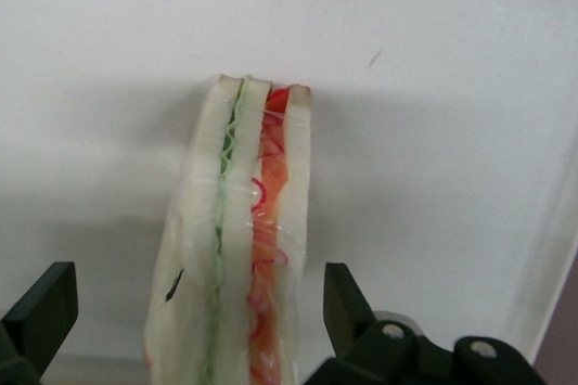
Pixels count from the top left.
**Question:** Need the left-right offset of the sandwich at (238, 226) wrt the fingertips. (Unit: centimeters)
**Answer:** 1.3 centimeters right

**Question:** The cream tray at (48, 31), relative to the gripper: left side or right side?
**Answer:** Left

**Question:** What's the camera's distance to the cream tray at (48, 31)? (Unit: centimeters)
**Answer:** 19.1 centimeters

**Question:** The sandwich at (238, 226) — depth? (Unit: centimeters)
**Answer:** 14.6 centimeters

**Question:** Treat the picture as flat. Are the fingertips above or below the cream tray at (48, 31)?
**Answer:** Below

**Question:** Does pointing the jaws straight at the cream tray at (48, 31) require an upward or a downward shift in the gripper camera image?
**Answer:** Up

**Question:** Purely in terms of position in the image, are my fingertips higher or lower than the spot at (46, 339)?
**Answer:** Higher

